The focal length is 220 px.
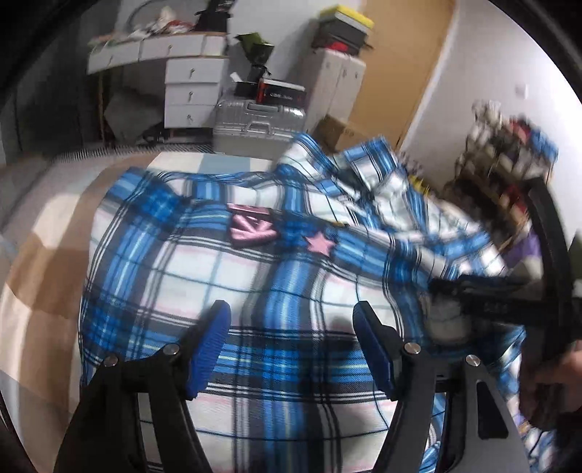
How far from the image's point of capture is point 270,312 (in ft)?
0.385

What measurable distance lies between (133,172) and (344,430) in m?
0.225

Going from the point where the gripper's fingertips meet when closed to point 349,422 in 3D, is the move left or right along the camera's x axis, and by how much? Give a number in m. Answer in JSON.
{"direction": "right", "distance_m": 0.031}

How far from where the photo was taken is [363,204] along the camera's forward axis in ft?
0.837

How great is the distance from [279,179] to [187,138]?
132.7 cm

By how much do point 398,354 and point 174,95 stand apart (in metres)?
1.503

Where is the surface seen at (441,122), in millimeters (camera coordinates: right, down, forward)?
(1354, -1120, 1434)

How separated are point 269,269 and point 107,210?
121 mm

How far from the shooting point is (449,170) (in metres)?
1.417

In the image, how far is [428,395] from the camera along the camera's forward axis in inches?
1.87

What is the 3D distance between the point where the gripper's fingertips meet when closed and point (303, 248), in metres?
0.040

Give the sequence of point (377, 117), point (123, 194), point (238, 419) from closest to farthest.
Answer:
point (238, 419) < point (123, 194) < point (377, 117)

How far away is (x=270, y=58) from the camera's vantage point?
1226mm

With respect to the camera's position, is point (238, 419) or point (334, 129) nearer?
point (238, 419)

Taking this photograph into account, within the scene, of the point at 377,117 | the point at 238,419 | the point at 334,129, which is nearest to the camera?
the point at 238,419

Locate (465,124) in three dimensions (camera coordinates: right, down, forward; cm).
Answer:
(141.6, -99.7, 119.3)

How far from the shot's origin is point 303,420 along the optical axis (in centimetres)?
8.6

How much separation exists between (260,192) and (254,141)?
1.058 meters

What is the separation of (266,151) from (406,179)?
3.367 feet

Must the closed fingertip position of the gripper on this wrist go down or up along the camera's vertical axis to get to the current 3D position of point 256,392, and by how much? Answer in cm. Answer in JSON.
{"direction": "down", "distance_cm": 3.5}

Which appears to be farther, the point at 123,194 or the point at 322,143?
the point at 322,143

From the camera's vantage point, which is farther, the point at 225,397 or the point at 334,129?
the point at 334,129

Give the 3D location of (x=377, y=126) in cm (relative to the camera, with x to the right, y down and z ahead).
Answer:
(82.3, -115.4, 179.6)

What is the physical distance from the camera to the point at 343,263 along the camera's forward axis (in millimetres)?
154

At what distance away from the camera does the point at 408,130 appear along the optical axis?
5.969 ft

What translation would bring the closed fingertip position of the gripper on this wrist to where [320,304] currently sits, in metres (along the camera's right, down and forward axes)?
(0.018, -0.001, -0.002)

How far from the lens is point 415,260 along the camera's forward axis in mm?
175
